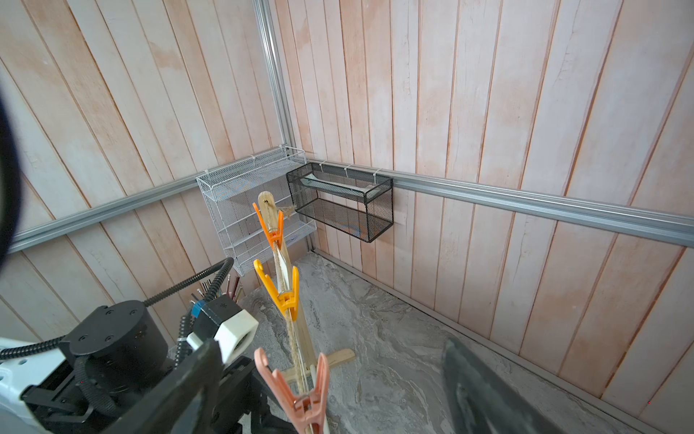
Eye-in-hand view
Horizontal alignment with the yellow clothespin at (x=285, y=300) requires moving which way, left or right?
=> Left
With 2in more along my pointing direction, would I still be short of the yellow clothespin at (x=285, y=300)? Write 1 for yes and 0 for no.
=> 1
